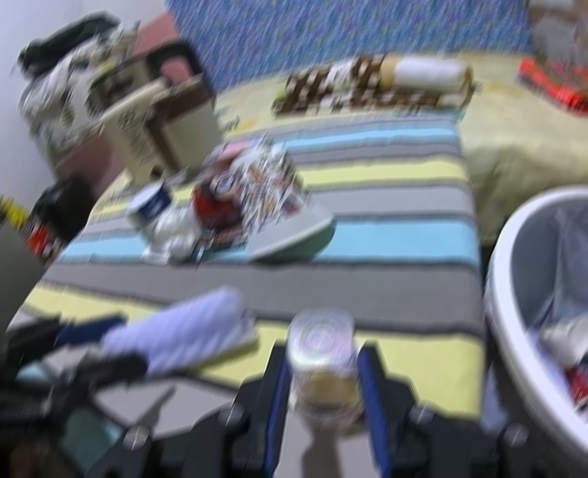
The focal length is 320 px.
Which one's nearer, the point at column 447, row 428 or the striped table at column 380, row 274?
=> the point at column 447, row 428
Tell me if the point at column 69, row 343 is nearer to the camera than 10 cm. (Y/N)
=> N
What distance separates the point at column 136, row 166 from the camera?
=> around 47.0 cm
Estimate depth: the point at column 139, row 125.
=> around 43.0 cm
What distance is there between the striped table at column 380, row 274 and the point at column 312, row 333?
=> around 9.8 cm
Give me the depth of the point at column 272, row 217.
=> around 22.1 cm
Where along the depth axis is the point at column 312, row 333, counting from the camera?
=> around 11.1 cm
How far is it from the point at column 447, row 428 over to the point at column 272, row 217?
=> around 17.9 cm
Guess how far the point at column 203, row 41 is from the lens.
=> around 133.8 cm
